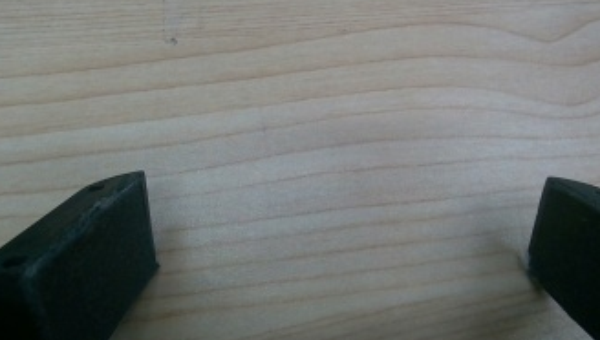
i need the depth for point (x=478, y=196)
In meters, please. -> Roughly 0.104 m.
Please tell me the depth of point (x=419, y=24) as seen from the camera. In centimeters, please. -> That's 13.1 cm.
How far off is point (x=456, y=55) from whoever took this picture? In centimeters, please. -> I'd say 12.5 cm.
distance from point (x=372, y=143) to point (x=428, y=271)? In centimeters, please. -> About 3.7 cm apart.
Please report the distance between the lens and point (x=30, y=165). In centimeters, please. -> Depth: 10.7 cm.
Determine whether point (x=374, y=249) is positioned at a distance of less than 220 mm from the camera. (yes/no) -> Yes
